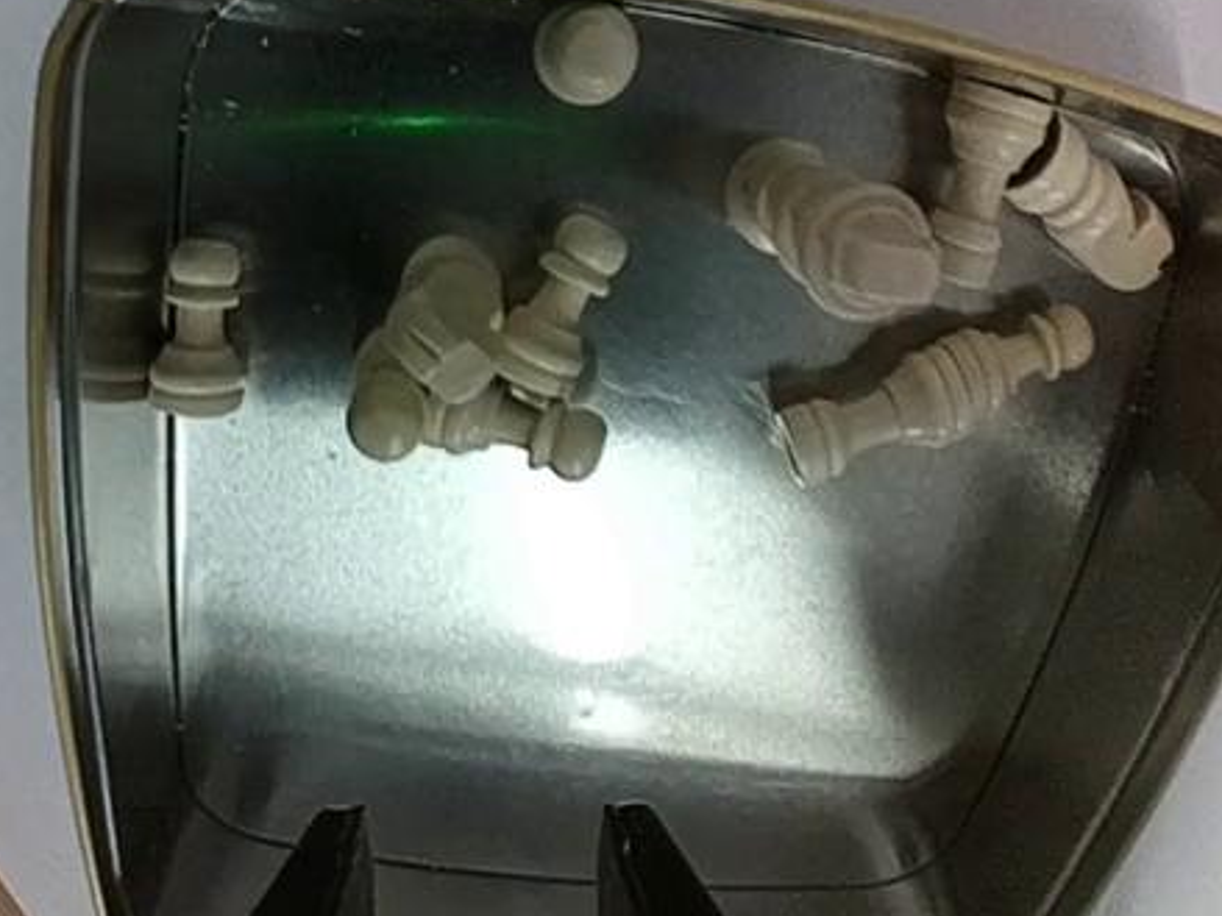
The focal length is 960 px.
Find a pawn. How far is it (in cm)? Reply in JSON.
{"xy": [199, 371], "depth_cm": 14.8}
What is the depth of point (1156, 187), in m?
0.14
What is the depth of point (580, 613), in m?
0.18
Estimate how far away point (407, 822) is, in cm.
19.5
